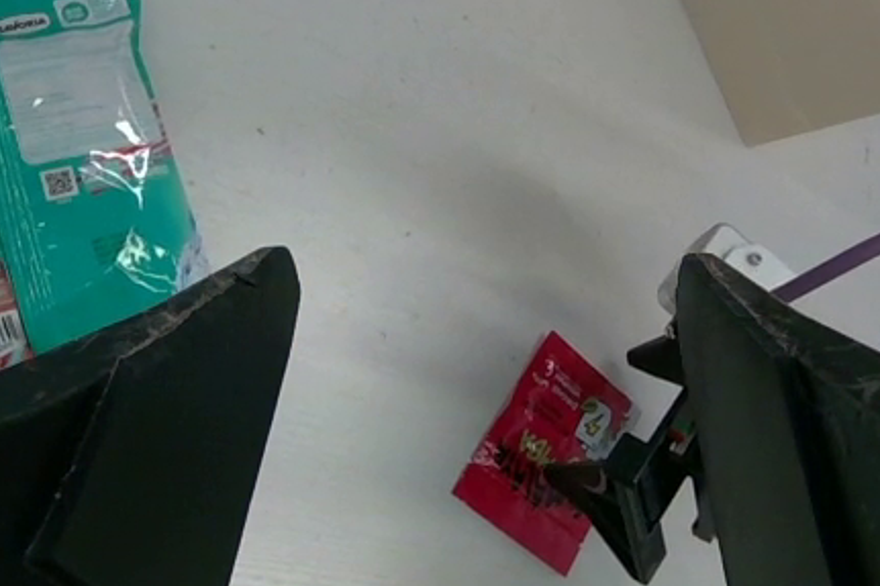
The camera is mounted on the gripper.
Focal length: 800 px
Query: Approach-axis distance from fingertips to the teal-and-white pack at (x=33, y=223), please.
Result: 10.6 cm or so.
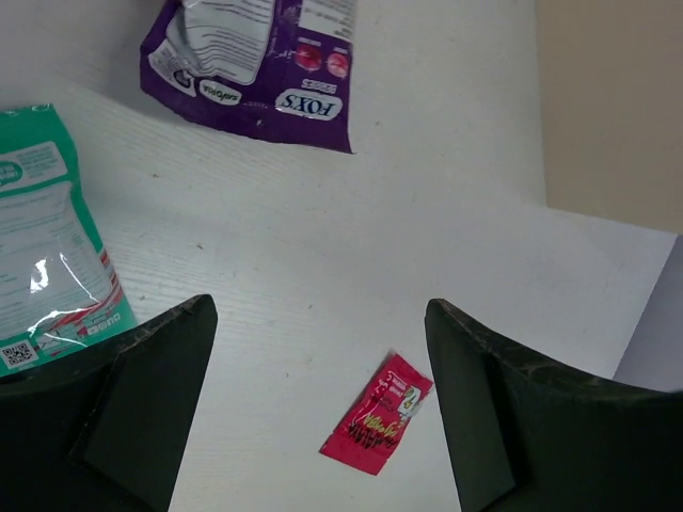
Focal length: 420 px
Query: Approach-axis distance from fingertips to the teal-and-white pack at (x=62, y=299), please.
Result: 2.4 cm or so.
